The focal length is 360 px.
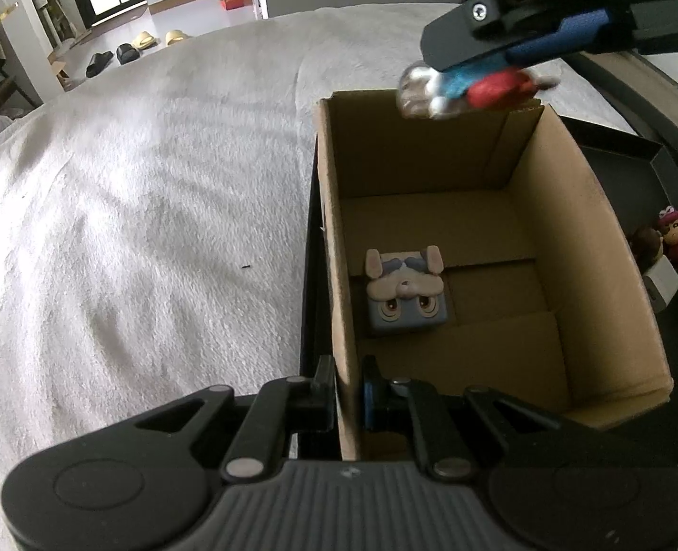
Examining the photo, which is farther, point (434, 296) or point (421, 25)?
point (421, 25)

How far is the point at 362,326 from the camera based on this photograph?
20.8 cm

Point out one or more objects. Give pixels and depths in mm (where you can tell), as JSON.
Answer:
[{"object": "white bedspread", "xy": [139, 223], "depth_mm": 267}, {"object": "black tray", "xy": [677, 190]}, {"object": "white block", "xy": [661, 285]}, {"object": "brown cardboard box", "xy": [587, 266], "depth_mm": 177}]

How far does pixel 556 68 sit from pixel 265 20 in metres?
0.46

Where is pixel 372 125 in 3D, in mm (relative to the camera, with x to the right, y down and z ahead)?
(20, -91, 203)

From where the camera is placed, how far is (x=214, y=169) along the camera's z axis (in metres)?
0.29

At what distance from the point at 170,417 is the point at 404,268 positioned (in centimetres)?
16.0

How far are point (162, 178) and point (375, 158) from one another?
201mm

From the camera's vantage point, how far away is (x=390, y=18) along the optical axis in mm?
446

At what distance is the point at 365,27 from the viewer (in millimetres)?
430

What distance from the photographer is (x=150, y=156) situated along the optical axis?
1.026ft

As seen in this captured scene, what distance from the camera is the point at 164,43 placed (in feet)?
4.34

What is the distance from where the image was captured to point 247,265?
241 mm

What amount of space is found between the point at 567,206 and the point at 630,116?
1.459 ft

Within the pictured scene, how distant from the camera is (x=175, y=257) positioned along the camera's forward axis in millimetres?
247

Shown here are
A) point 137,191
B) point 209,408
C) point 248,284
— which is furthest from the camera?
point 137,191

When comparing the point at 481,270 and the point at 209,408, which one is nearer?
the point at 209,408

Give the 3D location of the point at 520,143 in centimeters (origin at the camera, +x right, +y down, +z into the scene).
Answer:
(12.7, -9.4, 21.4)
